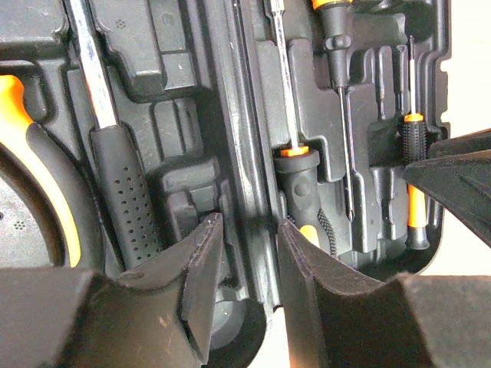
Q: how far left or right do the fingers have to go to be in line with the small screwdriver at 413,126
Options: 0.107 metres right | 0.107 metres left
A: 0.107 metres right
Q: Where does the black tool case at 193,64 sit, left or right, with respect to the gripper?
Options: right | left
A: left
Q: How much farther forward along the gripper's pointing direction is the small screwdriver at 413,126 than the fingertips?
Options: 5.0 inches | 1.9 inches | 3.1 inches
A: 3.1 inches
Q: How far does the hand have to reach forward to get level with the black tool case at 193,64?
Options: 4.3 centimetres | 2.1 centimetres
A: 4.3 centimetres
